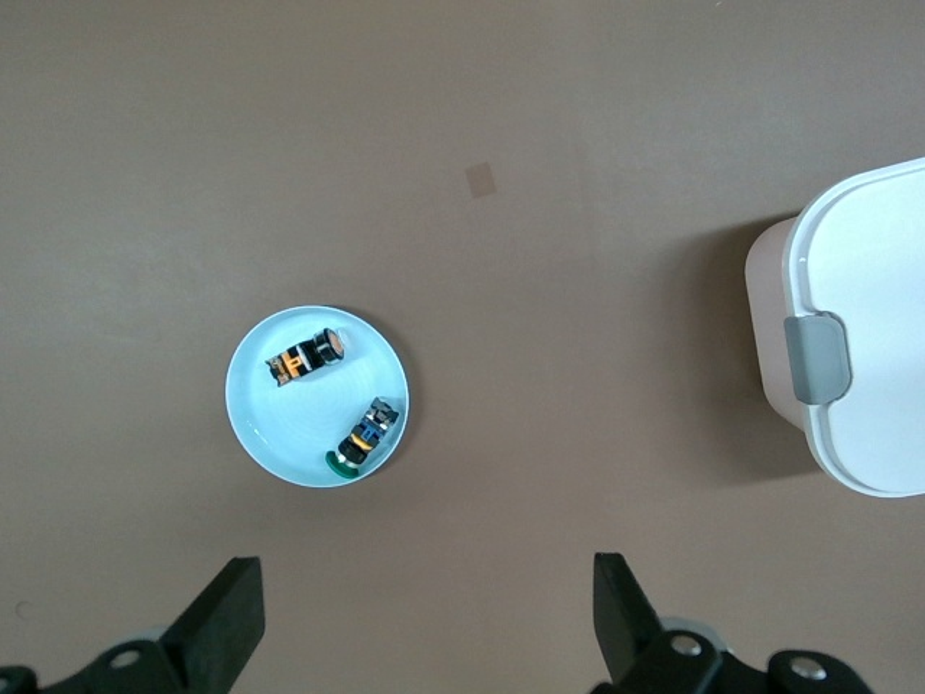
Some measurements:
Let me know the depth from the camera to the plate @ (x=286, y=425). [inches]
22.9 in
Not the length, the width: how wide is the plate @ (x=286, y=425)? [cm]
18.6 cm
